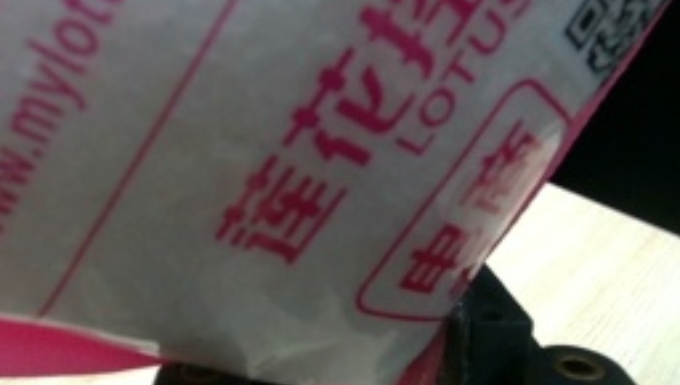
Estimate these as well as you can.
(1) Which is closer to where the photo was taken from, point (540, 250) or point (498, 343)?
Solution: Point (498, 343).
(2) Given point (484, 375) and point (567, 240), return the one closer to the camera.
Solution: Point (484, 375).
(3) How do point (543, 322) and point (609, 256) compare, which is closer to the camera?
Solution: Point (543, 322).
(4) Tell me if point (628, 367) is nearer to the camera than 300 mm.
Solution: Yes.
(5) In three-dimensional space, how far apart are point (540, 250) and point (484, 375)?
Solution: 218 mm.
